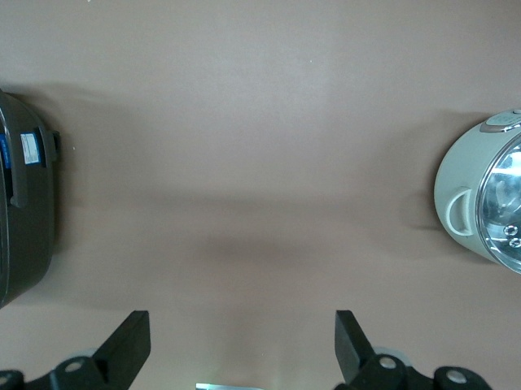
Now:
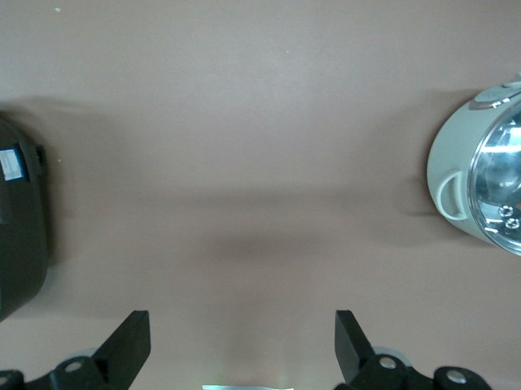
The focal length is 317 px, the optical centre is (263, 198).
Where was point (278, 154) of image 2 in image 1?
[293, 160]
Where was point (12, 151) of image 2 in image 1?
[32, 135]
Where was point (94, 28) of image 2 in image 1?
[122, 20]
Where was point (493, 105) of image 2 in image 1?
[504, 129]
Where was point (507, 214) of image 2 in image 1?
[512, 233]
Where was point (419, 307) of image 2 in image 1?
[416, 318]
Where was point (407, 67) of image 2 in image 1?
[423, 85]
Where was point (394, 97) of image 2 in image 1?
[408, 114]
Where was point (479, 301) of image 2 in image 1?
[473, 316]
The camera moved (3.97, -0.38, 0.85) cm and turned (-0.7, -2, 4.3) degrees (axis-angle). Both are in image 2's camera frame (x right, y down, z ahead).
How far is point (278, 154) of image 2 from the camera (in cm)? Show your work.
Same point in image 1: (293, 160)
Lens distortion: small
With the camera's turn undone = (293, 160) rotated by (0.7, 2, -4.3) degrees = (301, 153)
Disparity in x = 301 − 278 = 23 px
Pixels from centre = 301 − 263 = 38 px
Depth = (focal length × move right − pixels from centre × move ahead) ÷ disparity = (317 × 3.97 − 38 × 0.85) ÷ 23 = (1258.49 − 32.3) ÷ 23 = 1226.19 ÷ 23 = 53.3 cm
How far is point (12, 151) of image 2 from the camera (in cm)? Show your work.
Same point in image 1: (32, 135)
Lens distortion: small
With the camera's turn undone = (32, 135) rotated by (0.7, 2, -4.3) degrees = (44, 149)
Disparity in x = 44 − 12 = 32 px
Pixels from centre = 44 − 263 = -219 px
Depth = (focal length × move right − pixels from centre × move ahead) ÷ disparity = (317 × 3.97 − (-219) × 0.85) ÷ 32 = (1258.49 − (-186.15)) ÷ 32 = 1444.64 ÷ 32 = 45.1 cm
